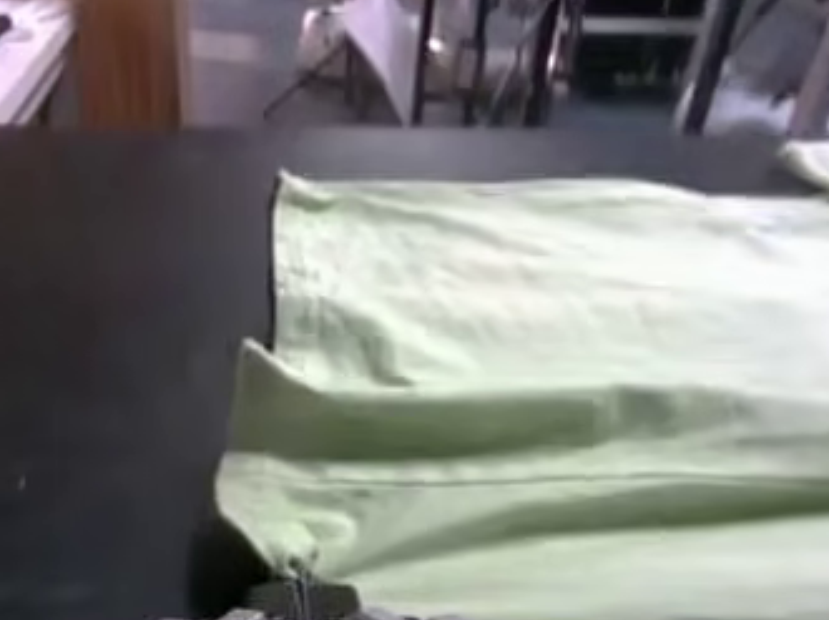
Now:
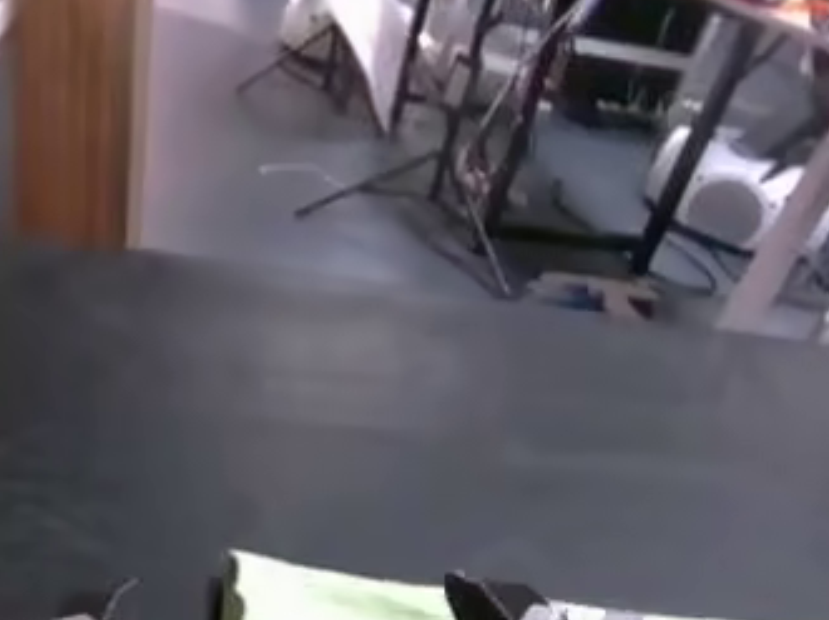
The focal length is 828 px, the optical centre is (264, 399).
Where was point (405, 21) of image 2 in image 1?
[413, 29]
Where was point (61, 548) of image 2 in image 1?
[186, 249]
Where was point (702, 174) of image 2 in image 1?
[719, 118]
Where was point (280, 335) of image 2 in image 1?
[315, 155]
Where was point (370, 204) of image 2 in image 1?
hidden
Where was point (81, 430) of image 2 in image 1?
[186, 204]
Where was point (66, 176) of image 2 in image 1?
hidden
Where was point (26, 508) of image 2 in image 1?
[159, 236]
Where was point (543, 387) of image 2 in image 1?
[512, 164]
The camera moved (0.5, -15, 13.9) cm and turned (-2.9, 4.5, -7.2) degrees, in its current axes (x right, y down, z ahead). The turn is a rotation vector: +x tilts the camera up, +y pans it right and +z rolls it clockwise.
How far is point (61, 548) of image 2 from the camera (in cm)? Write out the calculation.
In image 1: (186, 249)
Lens distortion: small
Without the rotation = (186, 249) rotated by (2.9, -4.5, 7.2) degrees = (141, 191)
Shift in y = 191 − 548 = -357 px
Pixels from centre = 191 − 399 = -208 px
Depth = (focal length × move down − pixels from centre × move ahead) / shift = (828 × (-15) − (-208) × 13.9) / (-357) = (-12420 − (-2891.2)) / (-357) = -9528.8 / (-357) = 26.7 cm
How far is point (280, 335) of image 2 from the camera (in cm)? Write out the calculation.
In image 1: (315, 155)
Lens distortion: small
Without the rotation = (315, 155) rotated by (2.9, -4.5, 7.2) degrees = (284, 114)
Shift in y = 114 − 335 = -221 px
Pixels from centre = 114 − 399 = -285 px
Depth = (focal length × move down − pixels from centre × move ahead) / shift = (828 × (-15) − (-285) × 13.9) / (-221) = (-12420 − (-3961.5)) / (-221) = -8458.5 / (-221) = 38.3 cm
